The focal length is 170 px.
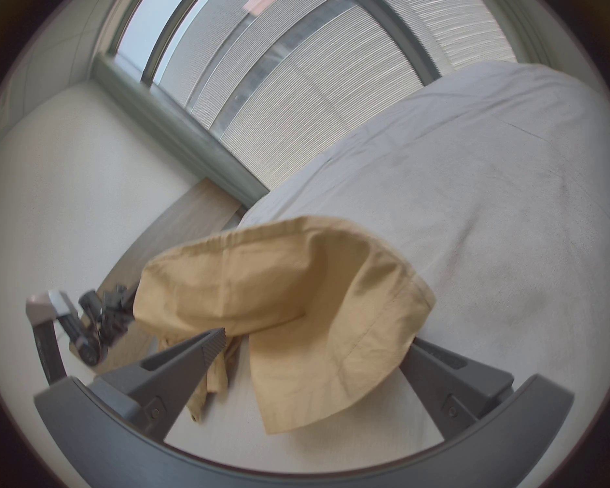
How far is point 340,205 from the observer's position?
1.086 ft

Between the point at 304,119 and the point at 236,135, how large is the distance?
53.8 cm

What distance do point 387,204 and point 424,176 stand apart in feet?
0.235

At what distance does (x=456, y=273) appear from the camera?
109 millimetres

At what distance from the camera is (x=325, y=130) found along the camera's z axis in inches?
37.99

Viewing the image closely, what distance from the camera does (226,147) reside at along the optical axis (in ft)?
3.818

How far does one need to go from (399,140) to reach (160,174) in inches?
59.80

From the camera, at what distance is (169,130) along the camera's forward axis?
3.003 feet

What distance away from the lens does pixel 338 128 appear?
3.078 feet

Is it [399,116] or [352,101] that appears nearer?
[399,116]

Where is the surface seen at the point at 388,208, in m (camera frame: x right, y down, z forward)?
(0.119, -0.051, 0.223)

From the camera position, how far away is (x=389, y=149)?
0.336 meters

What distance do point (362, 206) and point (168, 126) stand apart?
5.016 feet

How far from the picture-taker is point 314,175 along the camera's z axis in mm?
627

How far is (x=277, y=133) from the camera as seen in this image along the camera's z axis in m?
1.040

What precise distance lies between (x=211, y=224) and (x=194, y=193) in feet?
0.931

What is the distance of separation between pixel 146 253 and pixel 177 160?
880mm

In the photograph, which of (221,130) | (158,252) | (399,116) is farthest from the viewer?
(221,130)

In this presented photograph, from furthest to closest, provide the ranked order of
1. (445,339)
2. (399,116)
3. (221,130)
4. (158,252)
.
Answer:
(221,130) > (158,252) > (399,116) > (445,339)

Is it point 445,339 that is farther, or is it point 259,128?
point 259,128

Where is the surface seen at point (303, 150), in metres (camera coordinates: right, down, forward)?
(-0.011, -0.646, 1.088)

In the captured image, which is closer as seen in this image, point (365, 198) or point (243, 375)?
point (243, 375)

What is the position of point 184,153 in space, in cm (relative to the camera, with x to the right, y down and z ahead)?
(-95.5, -72.3, 106.9)
